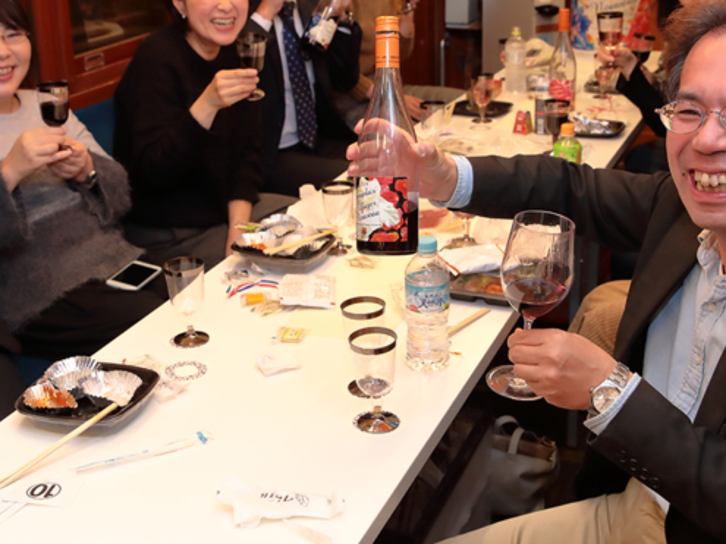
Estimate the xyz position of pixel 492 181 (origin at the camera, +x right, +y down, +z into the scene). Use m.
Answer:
(0.27, -0.20, 2.10)

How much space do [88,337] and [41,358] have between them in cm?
18

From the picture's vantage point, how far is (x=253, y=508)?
1440 mm

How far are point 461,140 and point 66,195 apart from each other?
1.33 meters

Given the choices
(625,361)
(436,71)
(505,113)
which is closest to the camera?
(625,361)

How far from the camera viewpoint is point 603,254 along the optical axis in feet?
12.8

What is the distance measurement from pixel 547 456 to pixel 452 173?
0.94 m

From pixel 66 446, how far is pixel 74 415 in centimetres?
5

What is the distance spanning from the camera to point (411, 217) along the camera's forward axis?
2061mm

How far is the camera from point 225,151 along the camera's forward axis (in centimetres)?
320

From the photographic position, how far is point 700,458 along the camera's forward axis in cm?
137

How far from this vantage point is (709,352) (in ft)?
5.24

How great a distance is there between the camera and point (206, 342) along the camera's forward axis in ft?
6.49

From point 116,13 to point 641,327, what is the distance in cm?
272

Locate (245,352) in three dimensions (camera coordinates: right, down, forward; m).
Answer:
(-0.24, 0.16, 1.94)

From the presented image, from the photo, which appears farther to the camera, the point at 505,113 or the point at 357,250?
the point at 505,113

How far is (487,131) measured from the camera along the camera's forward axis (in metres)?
3.47

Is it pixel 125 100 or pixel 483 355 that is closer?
pixel 483 355

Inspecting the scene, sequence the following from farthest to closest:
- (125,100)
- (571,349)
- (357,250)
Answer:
(125,100)
(357,250)
(571,349)

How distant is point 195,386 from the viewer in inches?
71.4

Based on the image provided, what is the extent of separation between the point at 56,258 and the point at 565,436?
1.68 metres

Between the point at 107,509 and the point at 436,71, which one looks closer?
the point at 107,509

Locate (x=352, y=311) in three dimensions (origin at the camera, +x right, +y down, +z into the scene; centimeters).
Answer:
(-2, 8, 207)
